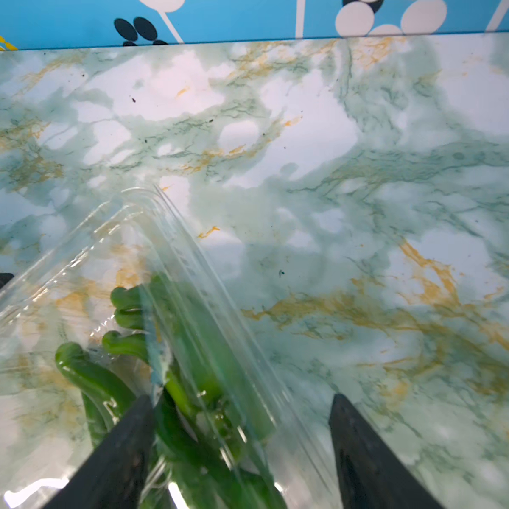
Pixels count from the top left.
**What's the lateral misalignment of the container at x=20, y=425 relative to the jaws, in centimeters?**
Maybe 14.3cm to the left.

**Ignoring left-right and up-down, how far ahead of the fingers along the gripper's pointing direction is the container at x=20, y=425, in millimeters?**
57mm.

